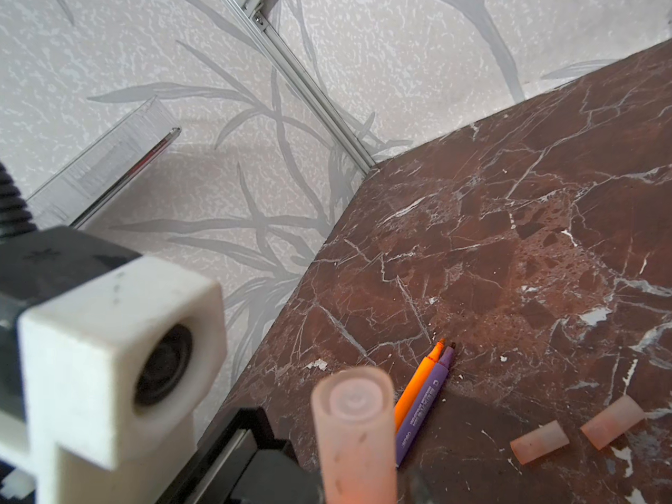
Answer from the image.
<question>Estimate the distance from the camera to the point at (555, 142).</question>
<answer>I'd say 43.8 cm.</answer>
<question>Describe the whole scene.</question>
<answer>A dark reddish-brown surface with white marble-like veins fills much of the view, with some pens and small pinkish cylinders on it. Parts of a black and white device are close to the camera on the left. Behind is a pale wall with a grey leaf pattern.</answer>
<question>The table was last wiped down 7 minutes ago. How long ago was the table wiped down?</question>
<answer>The table was wiped down 7 minutes ago.</answer>
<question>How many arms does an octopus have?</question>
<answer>Eight arms</answer>
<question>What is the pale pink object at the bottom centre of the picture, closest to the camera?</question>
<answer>A translucent pink cylinder</answer>
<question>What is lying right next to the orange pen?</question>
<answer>A purple pen</answer>
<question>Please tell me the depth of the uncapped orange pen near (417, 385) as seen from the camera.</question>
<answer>The camera is 33.2 cm from the uncapped orange pen near (417, 385).</answer>
